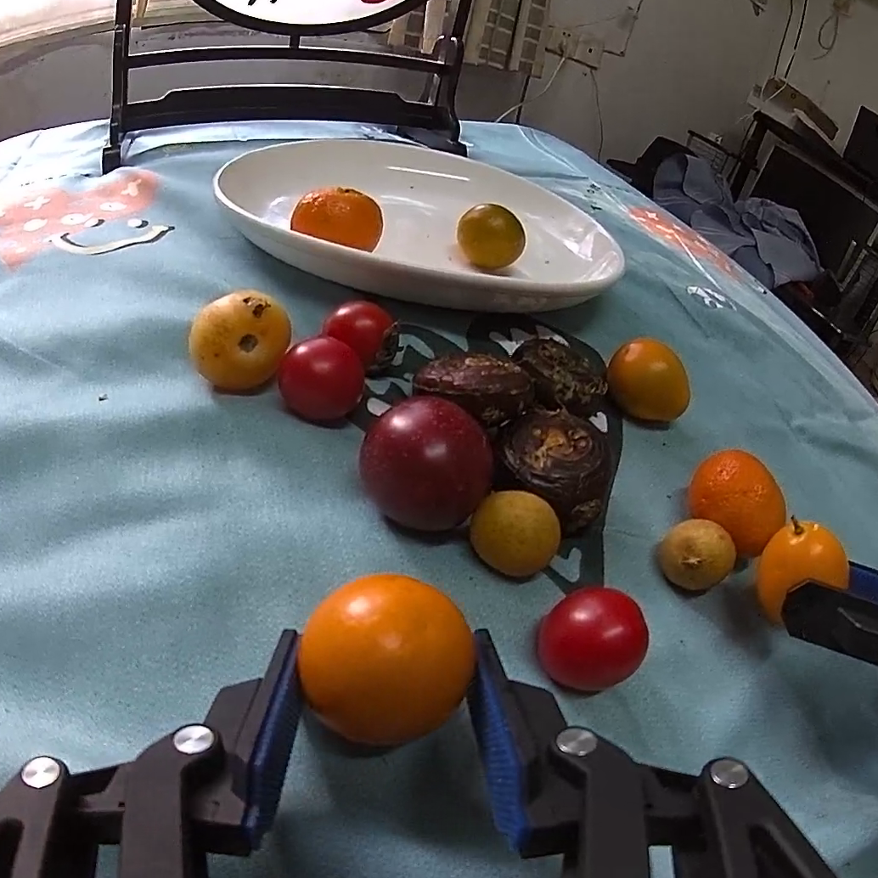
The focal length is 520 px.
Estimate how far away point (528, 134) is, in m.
0.619
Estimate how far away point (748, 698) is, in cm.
13.9
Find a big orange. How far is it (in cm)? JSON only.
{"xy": [385, 650], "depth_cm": 9.5}
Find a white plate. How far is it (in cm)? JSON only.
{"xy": [423, 190], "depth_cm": 35.6}
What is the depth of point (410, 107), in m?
0.448
